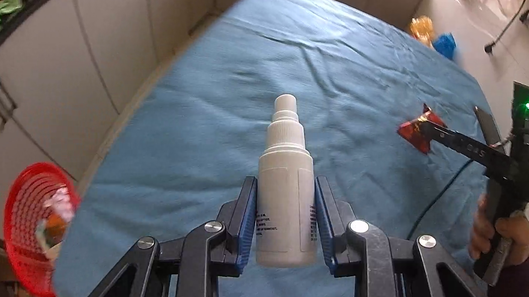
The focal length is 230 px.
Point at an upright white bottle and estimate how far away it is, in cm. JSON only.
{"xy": [286, 192], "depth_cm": 10.2}
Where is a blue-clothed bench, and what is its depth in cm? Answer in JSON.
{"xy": [221, 107], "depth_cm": 24.4}
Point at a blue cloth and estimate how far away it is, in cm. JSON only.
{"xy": [325, 70], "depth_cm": 32.9}
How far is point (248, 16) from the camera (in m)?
0.375
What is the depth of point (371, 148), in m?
0.264
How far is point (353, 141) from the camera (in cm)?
26.3
